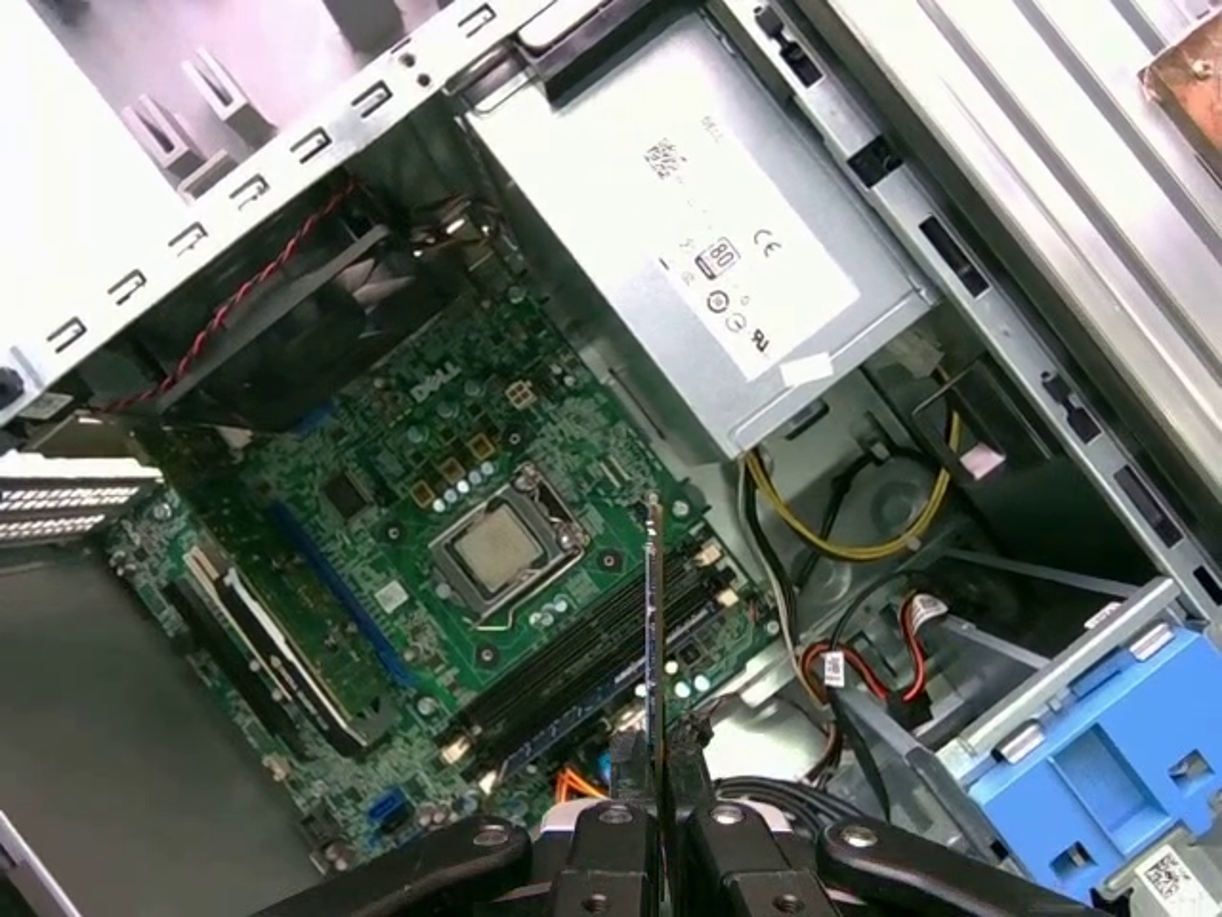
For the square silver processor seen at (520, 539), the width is 1.9 in.
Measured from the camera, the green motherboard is 14.5 in away.
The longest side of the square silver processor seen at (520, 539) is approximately 2.7 in.
